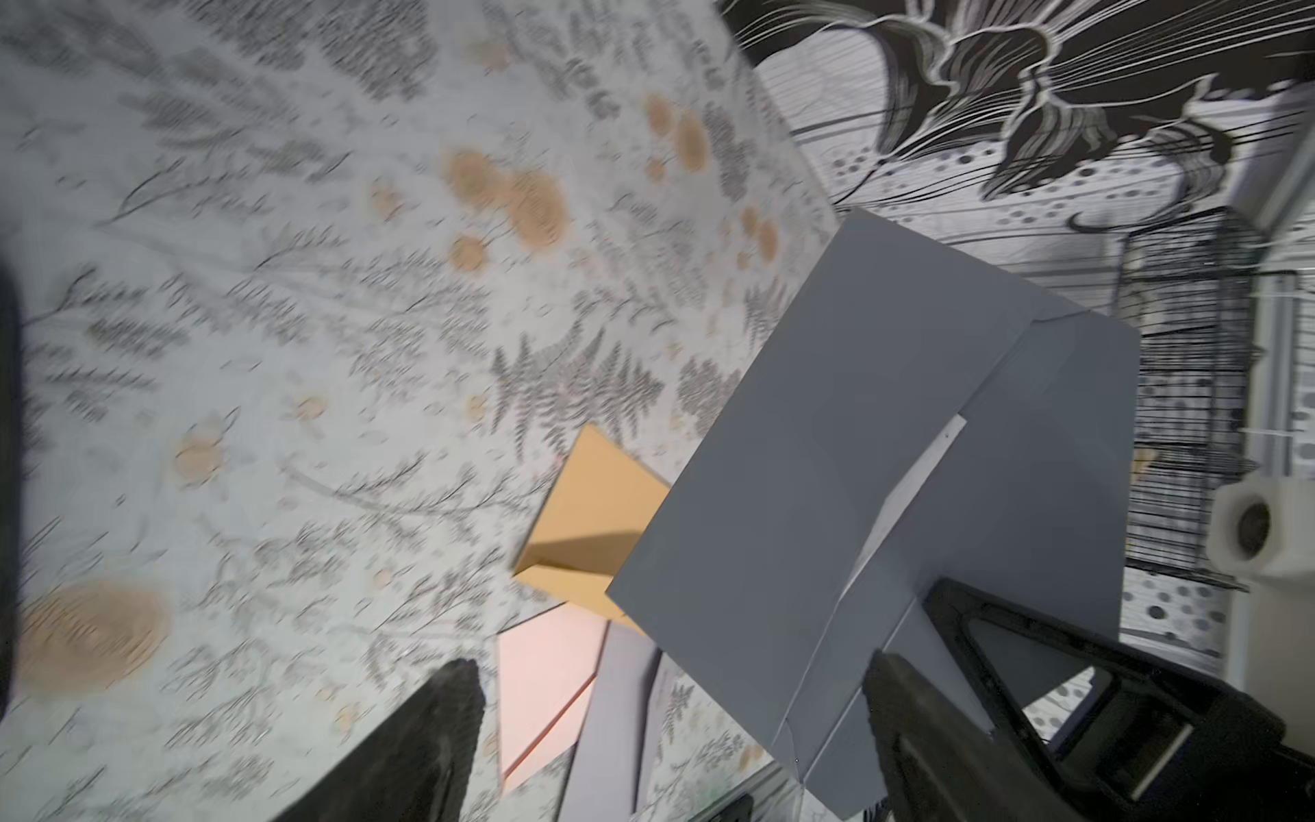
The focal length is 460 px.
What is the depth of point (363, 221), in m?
0.22
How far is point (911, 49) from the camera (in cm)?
43.6
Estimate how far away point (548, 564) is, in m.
0.31
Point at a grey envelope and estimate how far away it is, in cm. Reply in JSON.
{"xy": [915, 335], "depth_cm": 20.6}
